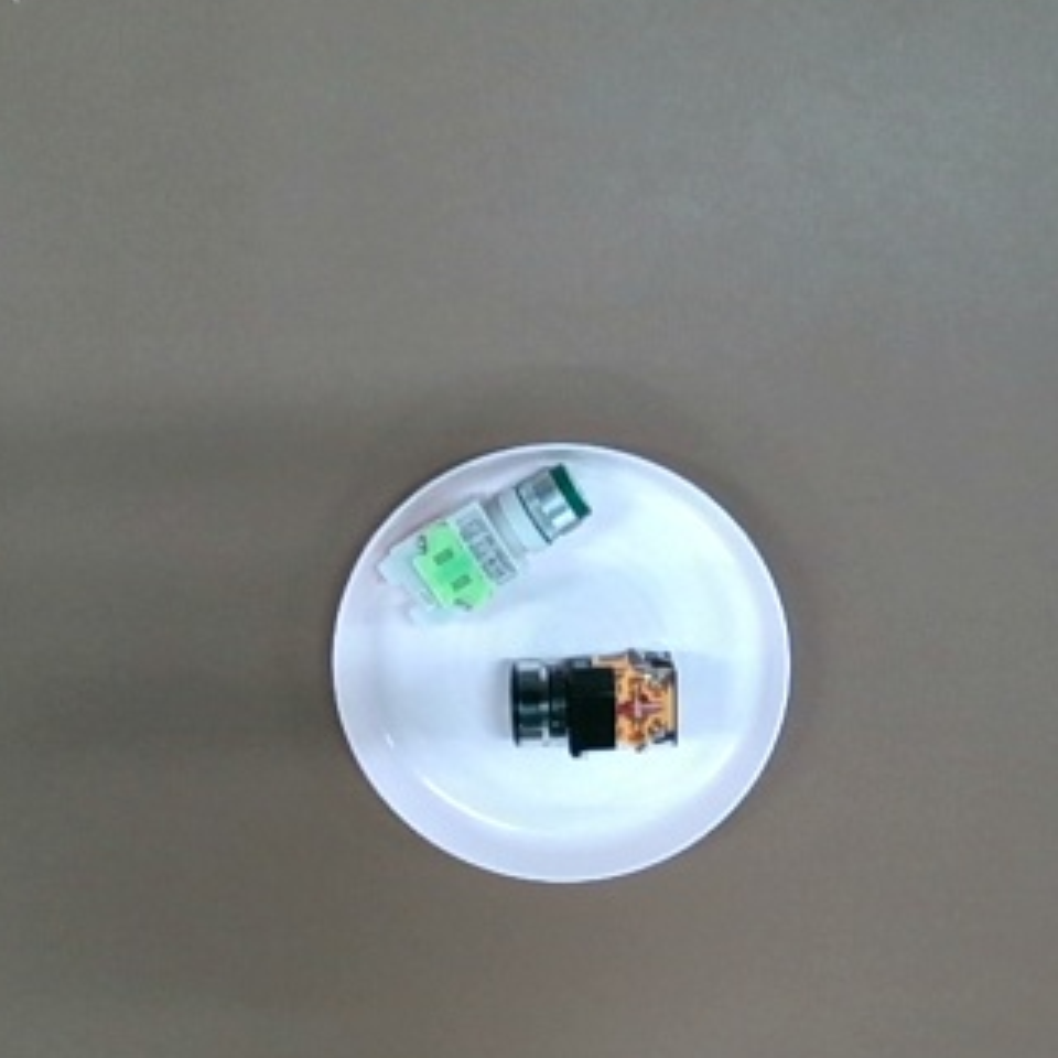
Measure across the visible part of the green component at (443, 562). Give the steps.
Real size: about 3.5 cm
Endpoints: (424, 533), (475, 610)
Size in the image = sqrt((475 - 424)^2 + (610 - 533)^2) = 92 px
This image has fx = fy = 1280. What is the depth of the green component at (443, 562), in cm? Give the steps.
Distance = focal length * real size / size in the image = 1280 * 3.5 / 92 = 48.7 cm
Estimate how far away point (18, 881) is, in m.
0.565
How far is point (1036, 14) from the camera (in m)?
0.457
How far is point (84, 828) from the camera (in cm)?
55.7
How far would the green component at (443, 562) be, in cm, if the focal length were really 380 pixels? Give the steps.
Distance = focal length * real size / size in the image = 380 * 3.5 / 92 = 14.5 cm
